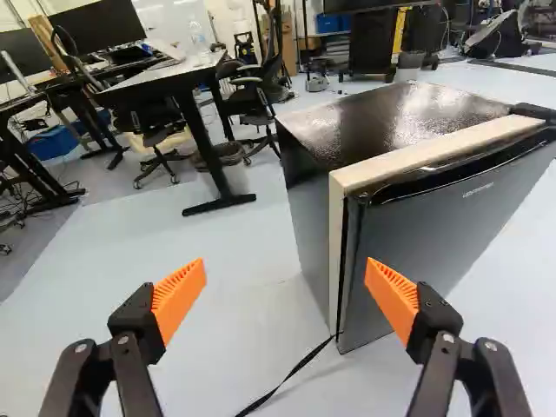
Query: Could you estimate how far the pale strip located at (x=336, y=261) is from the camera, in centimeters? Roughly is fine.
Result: 46 centimeters.
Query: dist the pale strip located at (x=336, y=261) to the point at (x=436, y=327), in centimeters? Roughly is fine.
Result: 36 centimeters.
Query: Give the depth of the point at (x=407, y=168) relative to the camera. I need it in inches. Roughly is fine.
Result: 13 inches.
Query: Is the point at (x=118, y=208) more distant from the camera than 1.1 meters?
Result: Yes.
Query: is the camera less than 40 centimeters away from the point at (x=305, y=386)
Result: No.
